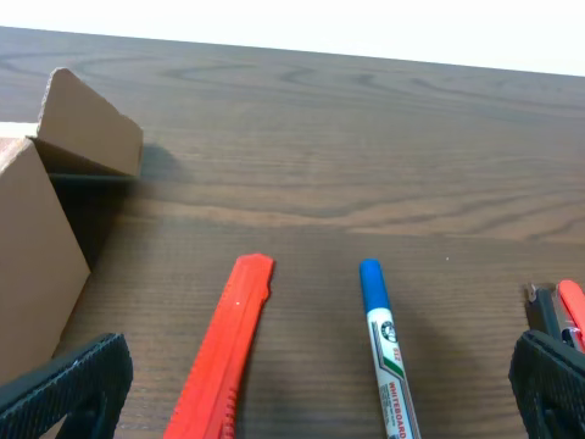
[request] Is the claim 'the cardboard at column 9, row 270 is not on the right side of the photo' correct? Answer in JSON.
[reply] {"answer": "yes"}
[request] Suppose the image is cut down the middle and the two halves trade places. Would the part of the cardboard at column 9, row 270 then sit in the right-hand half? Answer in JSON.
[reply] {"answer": "yes"}
